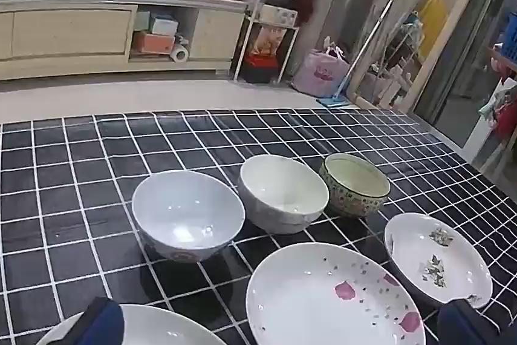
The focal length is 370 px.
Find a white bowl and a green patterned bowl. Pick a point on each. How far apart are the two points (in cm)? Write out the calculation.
White bowl: at (282, 193), depth ≈ 46.7 cm
Green patterned bowl: at (355, 184), depth ≈ 49.2 cm
Offset across the image ≈ 9.9 cm
Depth offset = 49.2 − 46.7 = 2.5 cm
Distance = √(offset across the image² + depth offset²) = √(9.9² + 2.5²) = 10.2 cm
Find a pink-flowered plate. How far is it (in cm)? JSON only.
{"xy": [334, 324], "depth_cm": 35.2}
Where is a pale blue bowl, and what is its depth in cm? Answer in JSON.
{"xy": [188, 215], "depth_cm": 38.9}
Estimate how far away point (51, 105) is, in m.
1.259
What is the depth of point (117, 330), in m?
0.096
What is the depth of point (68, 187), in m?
0.389
